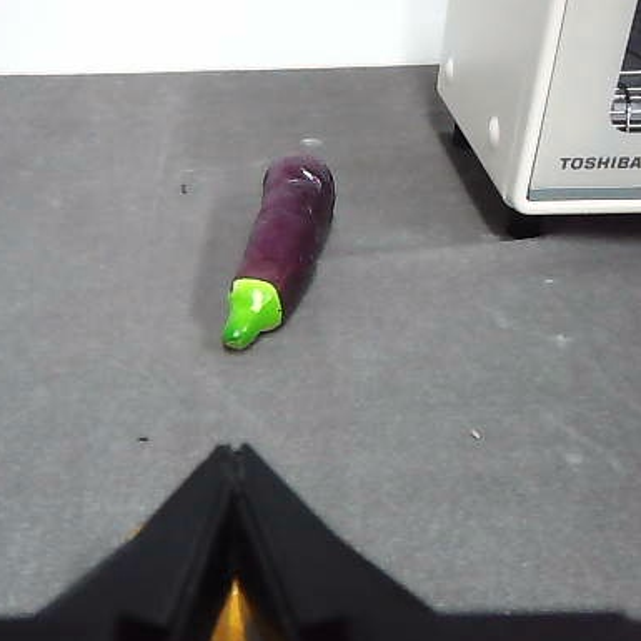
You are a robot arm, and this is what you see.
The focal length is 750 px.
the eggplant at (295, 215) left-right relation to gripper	right
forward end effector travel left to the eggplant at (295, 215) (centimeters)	29
